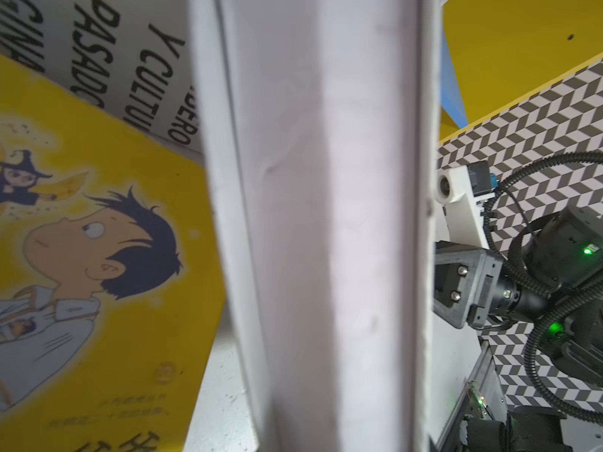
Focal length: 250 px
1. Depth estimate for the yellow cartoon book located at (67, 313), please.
roughly 4.5 inches
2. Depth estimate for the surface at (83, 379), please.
roughly 4.3 inches
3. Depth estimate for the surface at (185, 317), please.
roughly 5.3 inches
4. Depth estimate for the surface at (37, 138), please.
roughly 4.9 inches
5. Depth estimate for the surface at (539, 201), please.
roughly 20.7 inches
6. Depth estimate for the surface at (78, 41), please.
roughly 5.8 inches
